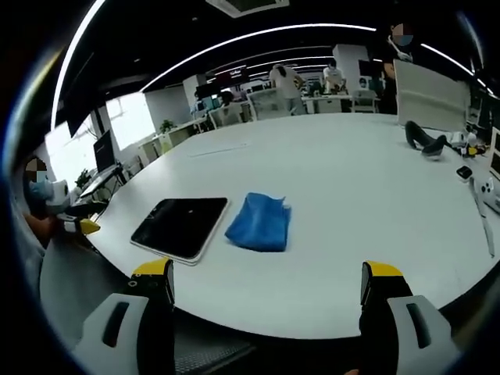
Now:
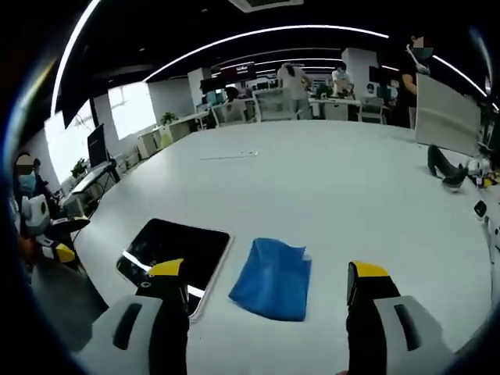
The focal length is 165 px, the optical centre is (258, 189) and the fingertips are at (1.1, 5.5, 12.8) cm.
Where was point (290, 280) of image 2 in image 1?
[273, 222]
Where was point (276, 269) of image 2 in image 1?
[261, 215]
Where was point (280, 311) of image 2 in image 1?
[264, 244]
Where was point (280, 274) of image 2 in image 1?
[265, 218]
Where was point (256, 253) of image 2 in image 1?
[247, 205]
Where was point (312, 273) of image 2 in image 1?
[292, 218]
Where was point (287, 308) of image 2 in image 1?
[270, 241]
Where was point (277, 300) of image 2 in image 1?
[262, 235]
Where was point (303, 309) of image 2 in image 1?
[283, 241]
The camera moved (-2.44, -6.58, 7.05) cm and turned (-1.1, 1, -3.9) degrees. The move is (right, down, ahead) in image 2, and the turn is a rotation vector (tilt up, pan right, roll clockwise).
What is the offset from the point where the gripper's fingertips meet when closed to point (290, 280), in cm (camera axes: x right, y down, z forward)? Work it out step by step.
Same point in image 1: (273, 222)
Lens distortion: too large to triangulate
Depth by eye ≈ 17.8 cm
Right of the camera ≈ 3.9 cm
Down from the camera ≈ 11.2 cm
Offset = (right, down, depth) − fingertips = (3.9, 11.2, 17.8) − (1.1, 5.5, 12.8) = (2.8, 5.7, 5.0) cm
Between the fingers? no
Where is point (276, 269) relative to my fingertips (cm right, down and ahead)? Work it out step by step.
Same point in image 1: (261, 215)
Lens distortion: too large to triangulate
Depth by eye ≈ 18.9 cm
Right of the camera ≈ 2.2 cm
Down from the camera ≈ 10.1 cm
Offset = (right, down, depth) − fingertips = (2.2, 10.1, 18.9) − (1.1, 5.5, 12.8) = (1.1, 4.6, 6.1) cm
Between the fingers? no
